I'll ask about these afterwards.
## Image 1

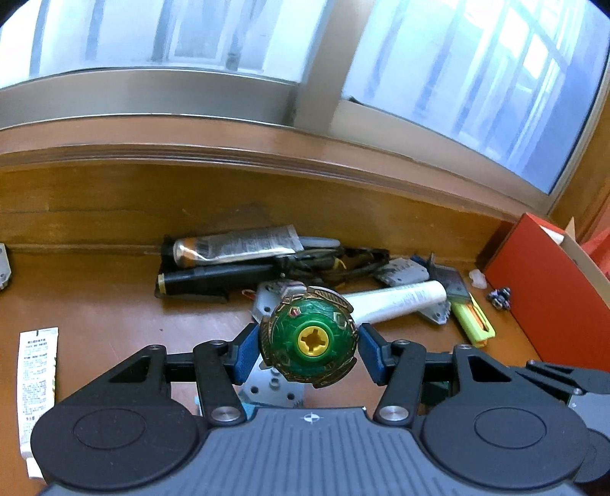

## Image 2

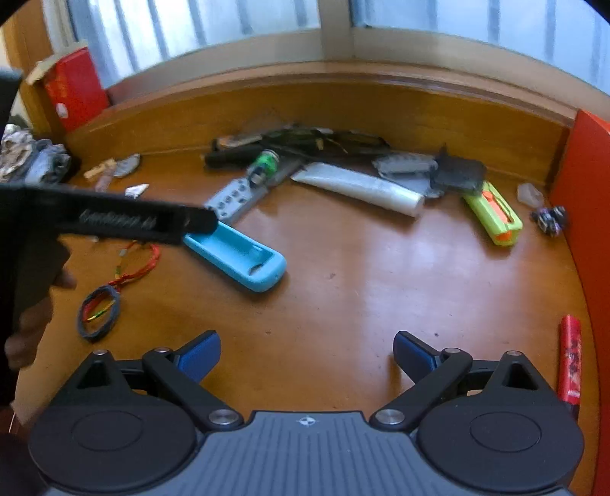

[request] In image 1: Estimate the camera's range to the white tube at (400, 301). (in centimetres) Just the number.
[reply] 24.9
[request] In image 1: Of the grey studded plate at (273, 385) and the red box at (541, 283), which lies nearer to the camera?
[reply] grey studded plate
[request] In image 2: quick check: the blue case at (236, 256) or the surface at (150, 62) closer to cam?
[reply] blue case at (236, 256)
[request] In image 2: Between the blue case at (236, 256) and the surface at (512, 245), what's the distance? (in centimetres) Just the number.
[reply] 23.5
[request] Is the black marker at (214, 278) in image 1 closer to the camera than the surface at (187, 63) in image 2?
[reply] Yes
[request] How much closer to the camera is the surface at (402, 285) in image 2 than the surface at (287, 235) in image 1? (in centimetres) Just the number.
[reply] 5.4
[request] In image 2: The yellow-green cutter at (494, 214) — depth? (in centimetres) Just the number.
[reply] 20.1
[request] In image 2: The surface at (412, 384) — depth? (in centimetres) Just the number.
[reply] 14.5
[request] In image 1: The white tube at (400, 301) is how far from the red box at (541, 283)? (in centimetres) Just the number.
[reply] 23.1
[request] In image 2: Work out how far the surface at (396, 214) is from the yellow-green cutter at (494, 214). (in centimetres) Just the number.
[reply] 8.9
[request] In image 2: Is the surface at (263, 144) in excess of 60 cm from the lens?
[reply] No
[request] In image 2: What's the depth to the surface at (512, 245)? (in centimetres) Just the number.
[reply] 19.8
